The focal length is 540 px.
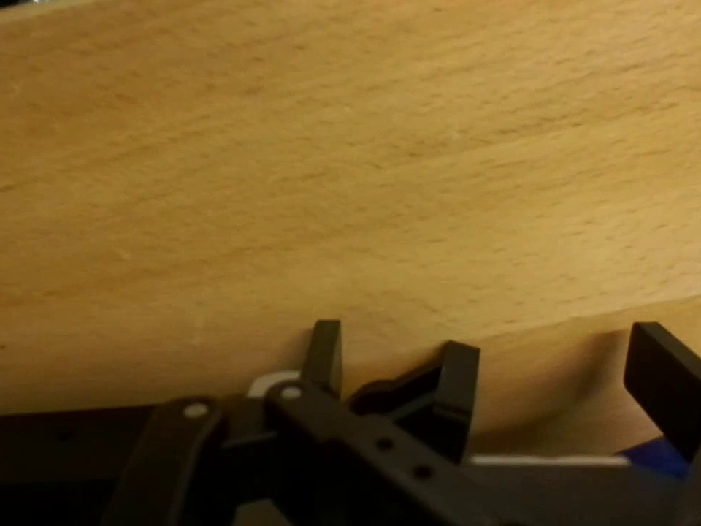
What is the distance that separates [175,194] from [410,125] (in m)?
0.07

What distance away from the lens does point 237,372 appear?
173 mm

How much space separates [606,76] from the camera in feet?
0.45

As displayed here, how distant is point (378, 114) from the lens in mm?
141

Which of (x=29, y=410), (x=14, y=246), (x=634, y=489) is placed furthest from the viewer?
(x=29, y=410)

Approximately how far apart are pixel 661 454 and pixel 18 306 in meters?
0.21

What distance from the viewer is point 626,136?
0.464 ft

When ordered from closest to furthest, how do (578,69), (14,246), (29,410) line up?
(578,69), (14,246), (29,410)

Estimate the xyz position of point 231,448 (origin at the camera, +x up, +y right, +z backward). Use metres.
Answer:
(-0.037, -0.024, -0.109)

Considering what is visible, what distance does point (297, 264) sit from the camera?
15.8 cm

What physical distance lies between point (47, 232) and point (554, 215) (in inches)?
5.65

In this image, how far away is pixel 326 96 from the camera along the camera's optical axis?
5.49 inches

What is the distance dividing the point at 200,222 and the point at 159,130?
26mm

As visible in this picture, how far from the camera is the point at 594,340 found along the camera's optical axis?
16.6 centimetres

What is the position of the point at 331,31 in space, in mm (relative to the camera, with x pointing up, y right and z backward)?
(57, -5, -133)

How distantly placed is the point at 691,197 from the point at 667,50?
0.04 meters

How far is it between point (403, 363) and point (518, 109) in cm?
8.4

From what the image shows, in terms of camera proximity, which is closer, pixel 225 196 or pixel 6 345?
pixel 225 196

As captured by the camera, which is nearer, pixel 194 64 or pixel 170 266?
pixel 194 64

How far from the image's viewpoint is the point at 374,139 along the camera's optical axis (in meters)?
0.14

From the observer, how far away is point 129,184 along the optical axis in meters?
0.15

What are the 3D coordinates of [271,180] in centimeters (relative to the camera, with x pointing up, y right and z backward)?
(2.2, -2.2, -14.8)
